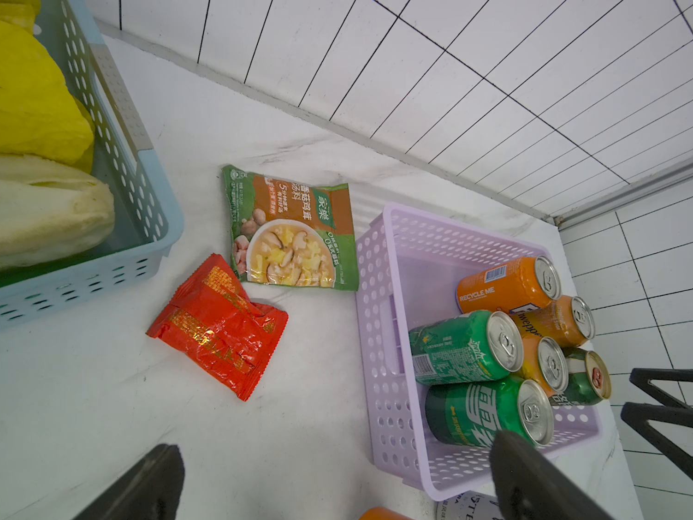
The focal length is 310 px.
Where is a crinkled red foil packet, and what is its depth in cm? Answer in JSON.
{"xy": [225, 329], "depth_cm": 26.2}
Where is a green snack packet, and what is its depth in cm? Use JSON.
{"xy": [292, 237], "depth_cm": 33.5}
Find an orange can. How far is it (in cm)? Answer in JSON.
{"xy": [517, 287], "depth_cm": 37.8}
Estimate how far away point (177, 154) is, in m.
0.310
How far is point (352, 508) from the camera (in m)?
0.297
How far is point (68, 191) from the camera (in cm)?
19.0
